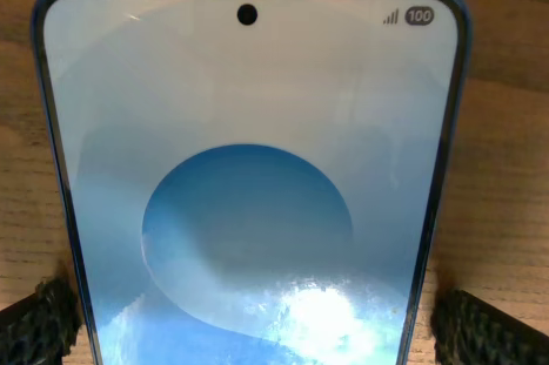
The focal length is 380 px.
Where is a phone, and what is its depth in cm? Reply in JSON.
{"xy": [250, 97], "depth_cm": 6.8}
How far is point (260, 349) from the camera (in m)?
0.09
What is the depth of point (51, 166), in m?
0.08
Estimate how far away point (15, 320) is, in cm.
7.7
